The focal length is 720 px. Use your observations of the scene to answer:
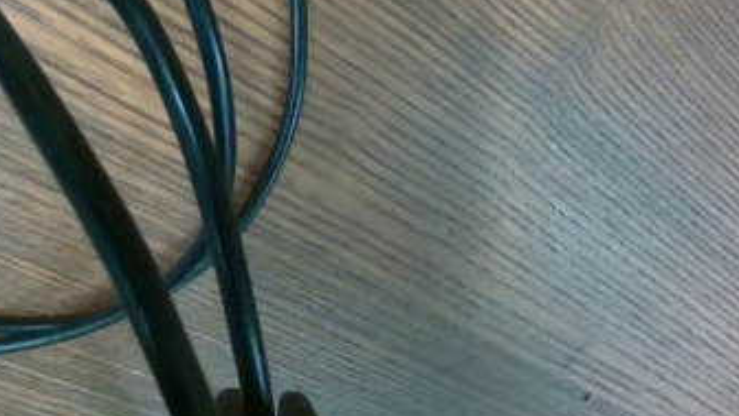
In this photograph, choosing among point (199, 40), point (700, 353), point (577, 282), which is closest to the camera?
point (199, 40)

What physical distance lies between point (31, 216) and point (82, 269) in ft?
0.05

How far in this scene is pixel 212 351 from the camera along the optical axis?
0.17m

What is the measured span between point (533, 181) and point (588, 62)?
31 millimetres

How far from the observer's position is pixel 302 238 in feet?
0.53

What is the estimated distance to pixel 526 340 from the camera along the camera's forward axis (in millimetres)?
204

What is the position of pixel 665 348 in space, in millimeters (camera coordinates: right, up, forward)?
(86, -41, 227)

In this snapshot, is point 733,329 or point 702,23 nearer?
point 702,23

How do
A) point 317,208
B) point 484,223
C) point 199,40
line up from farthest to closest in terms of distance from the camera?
point 484,223 > point 317,208 > point 199,40

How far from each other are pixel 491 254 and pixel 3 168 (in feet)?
0.38

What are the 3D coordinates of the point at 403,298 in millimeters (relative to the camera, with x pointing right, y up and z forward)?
(8, -22, 181)

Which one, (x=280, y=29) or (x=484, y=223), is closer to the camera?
(x=280, y=29)

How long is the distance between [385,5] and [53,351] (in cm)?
10.3

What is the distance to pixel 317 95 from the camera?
14.9 centimetres

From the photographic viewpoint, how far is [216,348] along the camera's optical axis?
0.546 feet

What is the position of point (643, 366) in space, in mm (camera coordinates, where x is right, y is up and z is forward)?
(80, -47, 227)

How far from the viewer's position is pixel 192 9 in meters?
0.13

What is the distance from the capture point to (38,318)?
146 mm

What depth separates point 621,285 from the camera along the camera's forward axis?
20.8 centimetres

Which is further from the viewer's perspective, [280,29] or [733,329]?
[733,329]

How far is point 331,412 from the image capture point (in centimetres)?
18.9

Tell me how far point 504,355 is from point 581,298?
26 mm

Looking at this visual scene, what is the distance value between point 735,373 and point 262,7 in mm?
196
